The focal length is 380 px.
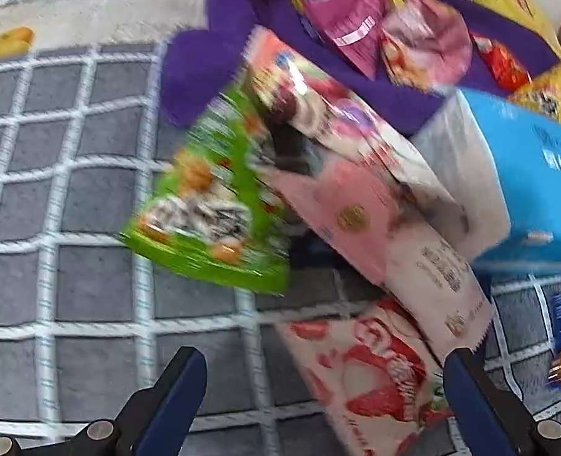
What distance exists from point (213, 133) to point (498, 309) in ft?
0.542

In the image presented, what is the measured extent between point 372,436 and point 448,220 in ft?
0.343

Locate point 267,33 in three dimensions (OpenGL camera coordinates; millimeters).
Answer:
(-8, 89, -158)

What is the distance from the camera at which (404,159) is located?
162 mm

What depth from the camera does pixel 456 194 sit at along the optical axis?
17.0 centimetres

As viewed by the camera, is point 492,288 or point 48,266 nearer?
point 48,266

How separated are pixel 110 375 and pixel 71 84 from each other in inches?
6.29

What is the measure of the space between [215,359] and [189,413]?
47 millimetres

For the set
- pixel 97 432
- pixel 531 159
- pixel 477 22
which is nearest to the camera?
pixel 97 432

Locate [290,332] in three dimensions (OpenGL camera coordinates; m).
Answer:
(0.003, -0.038, -0.137)

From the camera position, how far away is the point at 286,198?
142mm

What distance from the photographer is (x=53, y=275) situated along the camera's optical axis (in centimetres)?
14.1

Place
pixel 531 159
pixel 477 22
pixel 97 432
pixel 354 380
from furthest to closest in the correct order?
pixel 477 22
pixel 531 159
pixel 354 380
pixel 97 432

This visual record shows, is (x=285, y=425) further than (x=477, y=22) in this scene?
No

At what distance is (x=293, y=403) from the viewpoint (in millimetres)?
136

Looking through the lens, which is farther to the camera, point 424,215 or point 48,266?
point 424,215

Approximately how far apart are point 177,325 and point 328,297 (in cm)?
6.5

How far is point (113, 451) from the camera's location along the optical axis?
0.066m

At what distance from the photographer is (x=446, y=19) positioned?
0.577ft

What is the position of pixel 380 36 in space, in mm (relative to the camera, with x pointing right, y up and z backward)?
(59, 121, -211)

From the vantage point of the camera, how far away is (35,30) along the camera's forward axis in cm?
21.9

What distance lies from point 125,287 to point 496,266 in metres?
0.172

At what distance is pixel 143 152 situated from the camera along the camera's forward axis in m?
0.177
